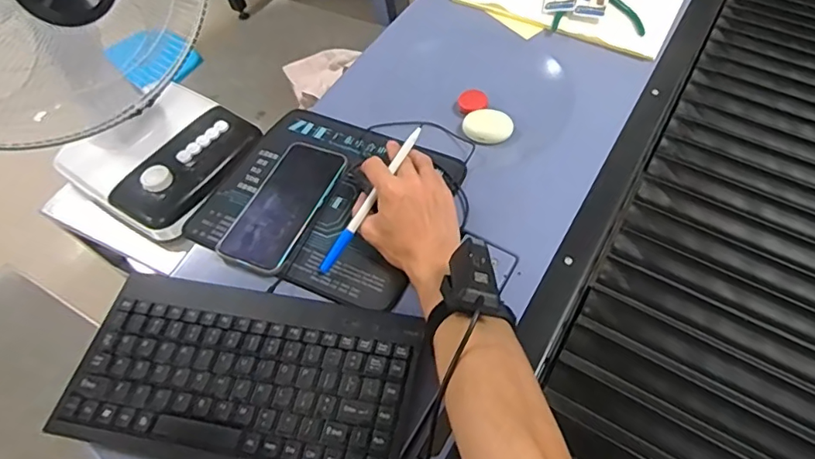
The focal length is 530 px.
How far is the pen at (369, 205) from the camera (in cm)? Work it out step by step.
Edge pixels: (421, 129), (320, 273)
Real size parallel to the image plane ≈ 17.8 cm
Size in pixels = √((421 - 320)² + (273 - 129)²) = 176 px
Distance from the camera = focal length × real size / size in pixels = 530 × 17.8 / 176 = 53.6 cm
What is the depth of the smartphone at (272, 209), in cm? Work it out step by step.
Edge pixels: (318, 148), (242, 266)
Real size parallel to the image plane ≈ 15.4 cm
Size in pixels = √((318 - 242)² + (266 - 148)²) = 140 px
Distance from the camera = focal length × real size / size in pixels = 530 × 15.4 / 140 = 58.3 cm
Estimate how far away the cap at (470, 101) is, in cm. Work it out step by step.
Edge pixels: (456, 105), (486, 95)
Real size parallel to the image plane ≈ 4.2 cm
Size in pixels = √((486 - 456)² + (105 - 95)²) = 32 px
Distance from the camera = focal length × real size / size in pixels = 530 × 4.2 / 32 = 69.6 cm
